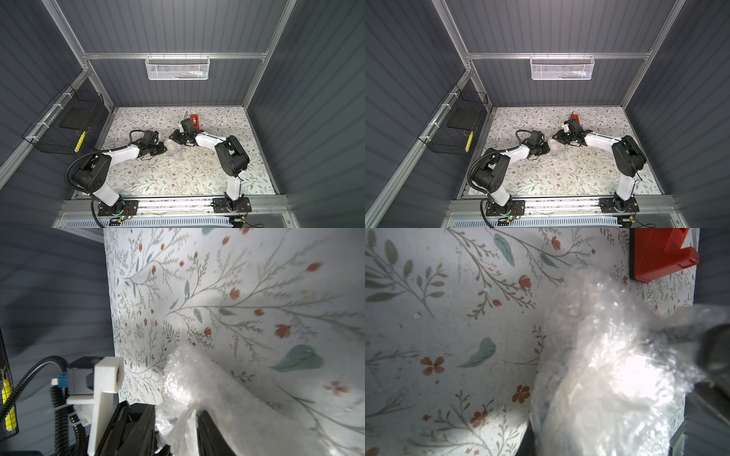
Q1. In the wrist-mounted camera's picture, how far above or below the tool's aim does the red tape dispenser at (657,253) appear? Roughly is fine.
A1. 0.11 m up

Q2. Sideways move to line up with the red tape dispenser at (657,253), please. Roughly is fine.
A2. 0.15 m to the right

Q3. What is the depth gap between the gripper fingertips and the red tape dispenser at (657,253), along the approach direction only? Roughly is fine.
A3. ~0.15 m

